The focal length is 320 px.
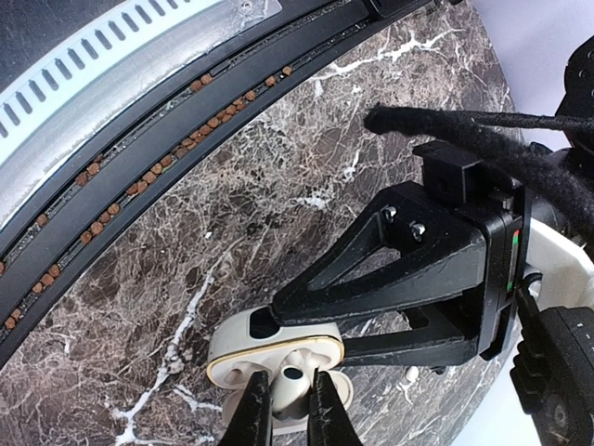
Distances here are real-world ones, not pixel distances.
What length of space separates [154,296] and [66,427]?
0.14m

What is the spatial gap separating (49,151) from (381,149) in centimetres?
26.8

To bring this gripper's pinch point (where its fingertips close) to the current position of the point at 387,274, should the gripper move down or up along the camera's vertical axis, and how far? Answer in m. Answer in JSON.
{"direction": "up", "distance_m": 0.034}

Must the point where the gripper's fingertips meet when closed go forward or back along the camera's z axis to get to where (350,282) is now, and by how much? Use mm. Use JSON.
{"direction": "forward", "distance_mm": 19}

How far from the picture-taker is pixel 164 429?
0.697 ft

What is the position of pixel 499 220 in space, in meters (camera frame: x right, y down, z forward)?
(0.074, -0.001, 0.094)

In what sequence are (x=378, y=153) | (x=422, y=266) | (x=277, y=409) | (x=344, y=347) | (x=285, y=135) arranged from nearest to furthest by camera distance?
(x=277, y=409), (x=422, y=266), (x=344, y=347), (x=285, y=135), (x=378, y=153)

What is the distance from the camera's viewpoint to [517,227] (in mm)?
96

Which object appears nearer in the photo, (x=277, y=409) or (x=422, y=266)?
(x=277, y=409)

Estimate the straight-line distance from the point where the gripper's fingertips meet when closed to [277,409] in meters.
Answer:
0.02

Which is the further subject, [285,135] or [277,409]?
[285,135]

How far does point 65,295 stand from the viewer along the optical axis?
0.17 m

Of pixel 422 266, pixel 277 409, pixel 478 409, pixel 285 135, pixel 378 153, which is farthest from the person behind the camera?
pixel 478 409

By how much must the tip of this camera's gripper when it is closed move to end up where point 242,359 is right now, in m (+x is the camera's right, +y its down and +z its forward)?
(-0.017, -0.003, 0.015)

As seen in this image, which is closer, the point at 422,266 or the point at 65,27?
the point at 422,266

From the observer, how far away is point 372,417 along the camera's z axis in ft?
1.10

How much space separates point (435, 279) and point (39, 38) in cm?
25.5

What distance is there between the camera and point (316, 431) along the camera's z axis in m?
0.06

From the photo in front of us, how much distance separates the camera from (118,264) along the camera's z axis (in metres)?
0.19

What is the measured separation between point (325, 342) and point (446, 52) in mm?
381

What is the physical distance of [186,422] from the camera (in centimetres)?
22.1

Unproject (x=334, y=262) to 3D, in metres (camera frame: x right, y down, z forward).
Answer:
(0.019, 0.016, 0.131)

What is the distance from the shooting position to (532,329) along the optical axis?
0.253 ft

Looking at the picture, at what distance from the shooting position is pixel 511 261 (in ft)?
0.34

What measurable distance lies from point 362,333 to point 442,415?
0.32 meters

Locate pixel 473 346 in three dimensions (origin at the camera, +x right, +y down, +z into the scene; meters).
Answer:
(0.080, 0.053, 0.114)

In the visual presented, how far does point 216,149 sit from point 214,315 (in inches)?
4.73
